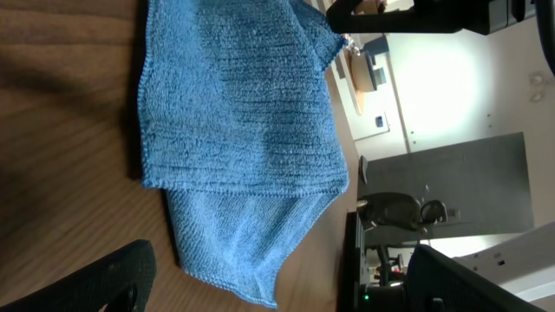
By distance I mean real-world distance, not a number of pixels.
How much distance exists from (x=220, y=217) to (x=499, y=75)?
4.457 meters

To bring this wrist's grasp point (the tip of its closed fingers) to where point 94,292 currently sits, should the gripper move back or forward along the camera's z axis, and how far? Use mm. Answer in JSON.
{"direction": "back", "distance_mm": 29}

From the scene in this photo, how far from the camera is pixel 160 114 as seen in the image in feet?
0.491

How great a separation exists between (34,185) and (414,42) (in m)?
4.225

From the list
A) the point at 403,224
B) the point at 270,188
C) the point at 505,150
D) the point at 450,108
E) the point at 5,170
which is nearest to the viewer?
the point at 5,170

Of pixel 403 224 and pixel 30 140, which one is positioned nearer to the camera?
pixel 30 140

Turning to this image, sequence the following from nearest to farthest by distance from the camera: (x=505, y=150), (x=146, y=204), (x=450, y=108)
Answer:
(x=146, y=204) → (x=505, y=150) → (x=450, y=108)

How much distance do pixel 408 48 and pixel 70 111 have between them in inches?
164.59

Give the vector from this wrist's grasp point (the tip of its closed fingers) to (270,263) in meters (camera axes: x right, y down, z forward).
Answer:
(-0.006, 0.053, 0.133)

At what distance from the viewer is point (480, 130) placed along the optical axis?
145.42 inches

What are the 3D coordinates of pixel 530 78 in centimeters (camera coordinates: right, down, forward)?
(308.8, -96.2, 343.1)

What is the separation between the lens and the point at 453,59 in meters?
3.560

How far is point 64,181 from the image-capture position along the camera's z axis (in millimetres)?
114

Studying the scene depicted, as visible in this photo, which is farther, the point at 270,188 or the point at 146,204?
the point at 270,188

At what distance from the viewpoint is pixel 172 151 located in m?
0.149

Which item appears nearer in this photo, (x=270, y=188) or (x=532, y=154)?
(x=270, y=188)

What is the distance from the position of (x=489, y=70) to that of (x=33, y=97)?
448.2cm

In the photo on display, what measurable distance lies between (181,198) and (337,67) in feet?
3.367

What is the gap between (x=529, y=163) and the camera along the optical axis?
3.492m

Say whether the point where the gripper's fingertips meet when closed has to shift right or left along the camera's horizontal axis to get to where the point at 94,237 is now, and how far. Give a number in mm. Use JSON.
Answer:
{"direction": "left", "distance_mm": 78}

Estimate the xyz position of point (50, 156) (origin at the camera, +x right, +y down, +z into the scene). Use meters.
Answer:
(-0.091, 0.000, 0.111)

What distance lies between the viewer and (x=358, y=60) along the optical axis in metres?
1.182

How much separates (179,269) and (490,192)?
14.166 feet

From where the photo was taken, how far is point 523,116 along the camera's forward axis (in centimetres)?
352.6

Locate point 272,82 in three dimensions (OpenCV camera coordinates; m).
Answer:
(-0.005, -0.051, 0.195)

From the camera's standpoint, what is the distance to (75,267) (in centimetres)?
11.1

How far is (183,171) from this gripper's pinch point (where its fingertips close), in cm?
8.1
